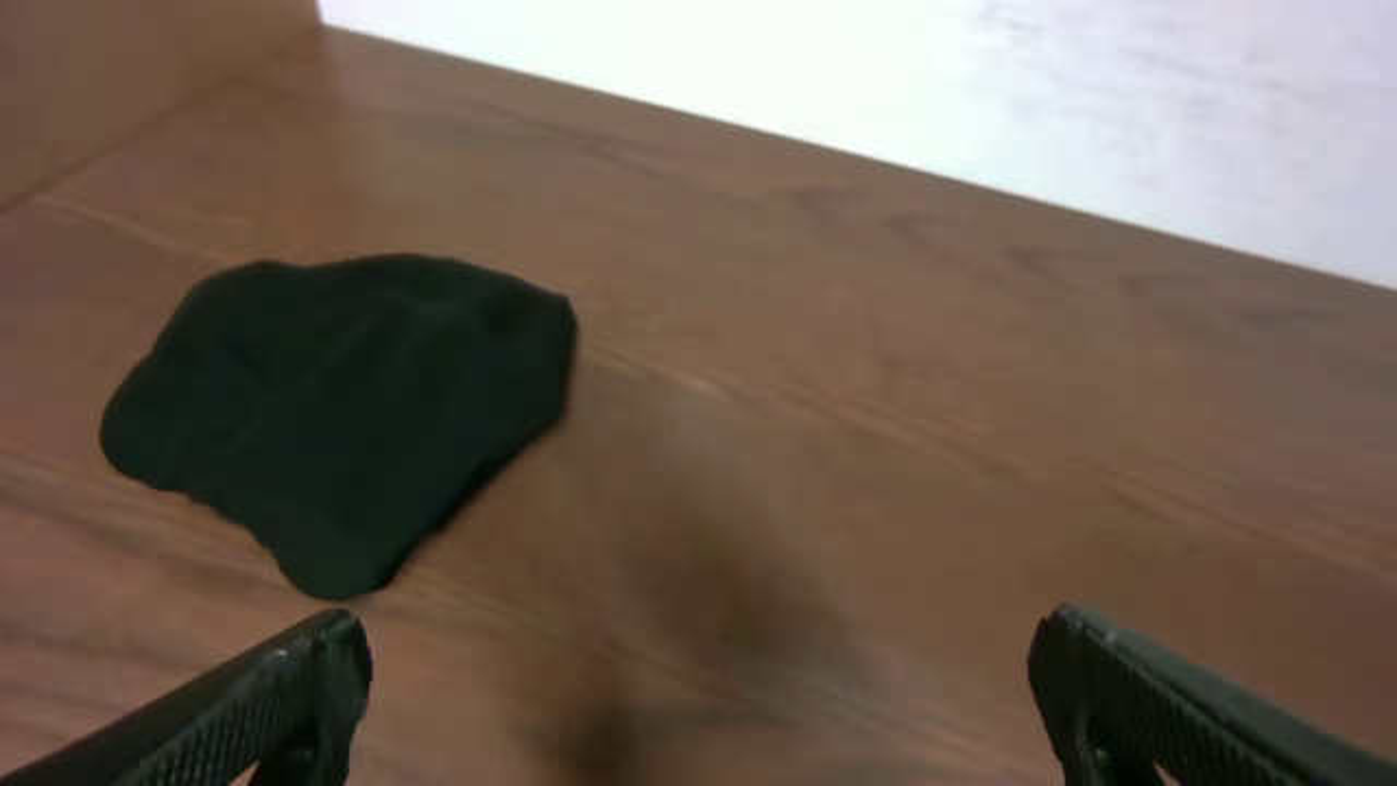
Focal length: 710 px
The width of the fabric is 7.3 inches.
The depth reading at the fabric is 14.1 inches.
